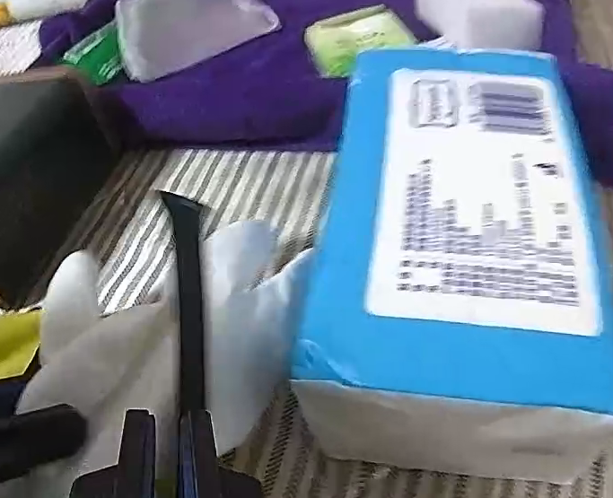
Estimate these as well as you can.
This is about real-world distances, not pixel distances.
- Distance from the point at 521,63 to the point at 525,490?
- 15.6 centimeters
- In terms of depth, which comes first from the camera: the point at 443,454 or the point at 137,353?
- the point at 443,454
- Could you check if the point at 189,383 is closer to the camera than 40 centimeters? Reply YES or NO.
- YES
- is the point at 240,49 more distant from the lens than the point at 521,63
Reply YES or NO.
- YES
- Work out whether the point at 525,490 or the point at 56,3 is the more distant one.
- the point at 56,3
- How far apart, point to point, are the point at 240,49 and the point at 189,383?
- 25.6 centimeters
